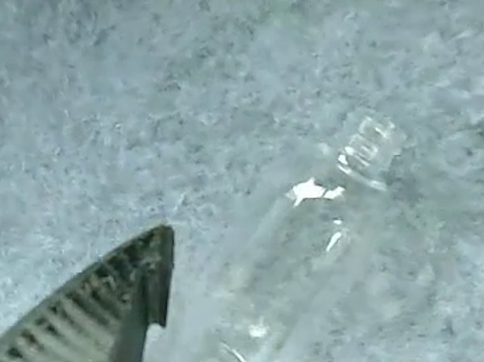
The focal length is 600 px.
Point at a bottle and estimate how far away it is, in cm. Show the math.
Location: (312, 239)
Opposite edges: (252, 234), (329, 292)
Size in pixels = sqrt((329 - 252)**2 + (292 - 234)**2) = 96 px
Actual size ~ 3.5 cm
Distance = focal length * actual size / size in pixels = 600 * 3.5 / 96 = 21.9 cm
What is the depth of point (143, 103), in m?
0.246
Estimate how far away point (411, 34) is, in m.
0.197
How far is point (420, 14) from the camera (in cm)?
19.6
